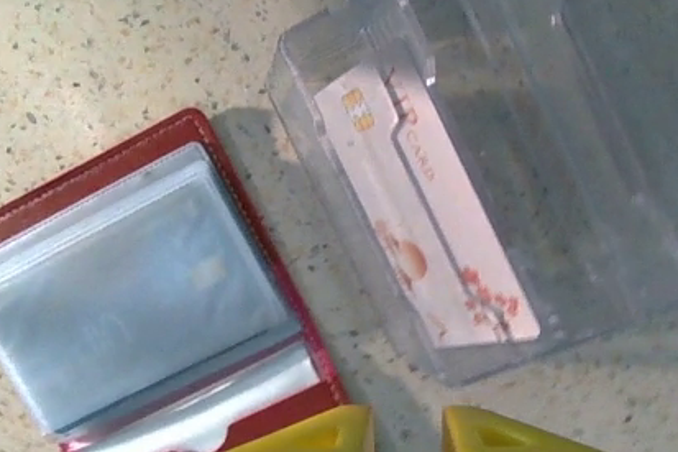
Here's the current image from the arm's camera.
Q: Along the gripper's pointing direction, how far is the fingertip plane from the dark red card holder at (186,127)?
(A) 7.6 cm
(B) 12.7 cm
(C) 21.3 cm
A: B
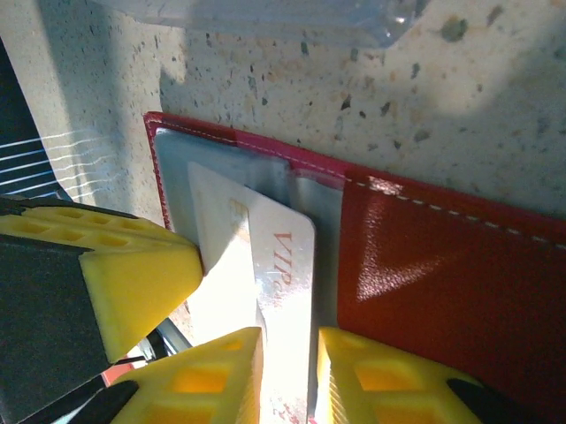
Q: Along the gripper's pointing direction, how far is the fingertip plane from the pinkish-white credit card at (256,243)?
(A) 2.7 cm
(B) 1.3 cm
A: B
